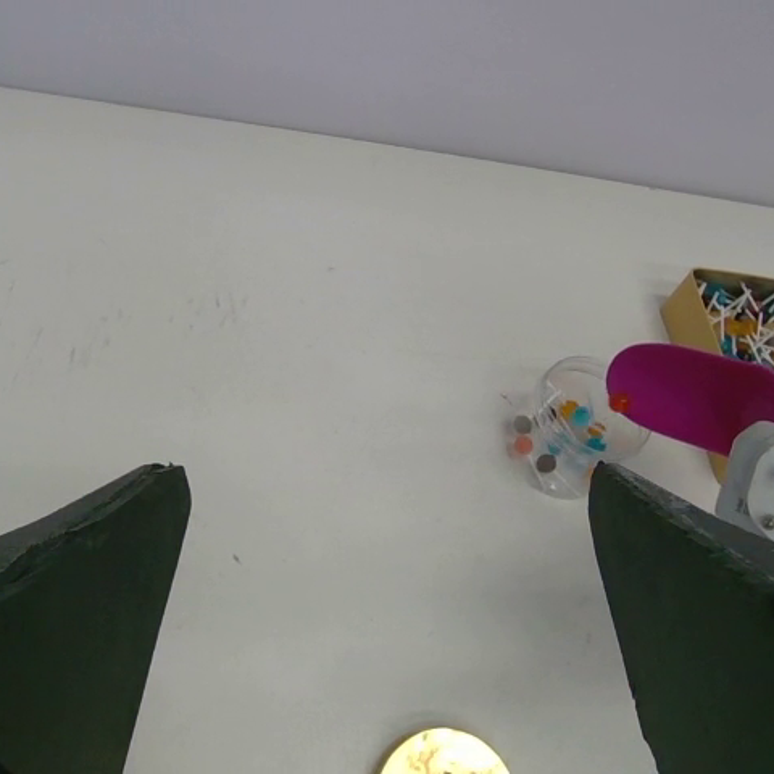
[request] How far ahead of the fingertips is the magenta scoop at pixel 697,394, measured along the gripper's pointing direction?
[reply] About 0.200 m.
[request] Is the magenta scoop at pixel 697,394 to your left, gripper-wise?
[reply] No.
